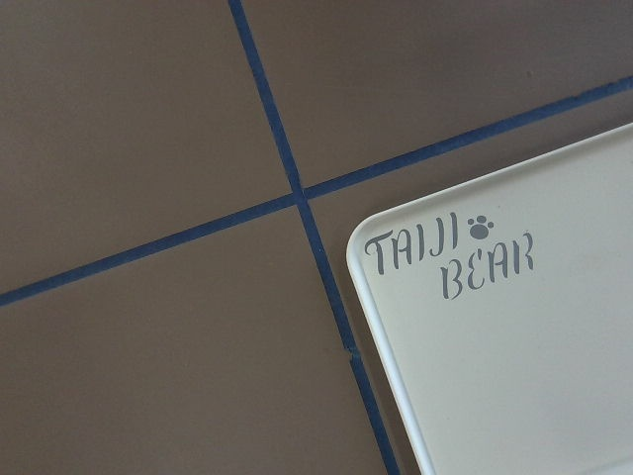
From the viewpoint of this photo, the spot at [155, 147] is 38.2 centimeters away.
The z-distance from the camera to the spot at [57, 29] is 38.4 centimeters.
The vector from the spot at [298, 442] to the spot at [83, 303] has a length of 21.5 centimeters.
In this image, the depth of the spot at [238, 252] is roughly 38.1 centimeters.
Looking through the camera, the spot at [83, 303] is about 38.8 centimeters away.
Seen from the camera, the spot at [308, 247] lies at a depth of 37.8 centimeters.
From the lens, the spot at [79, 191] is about 38.6 centimeters away.
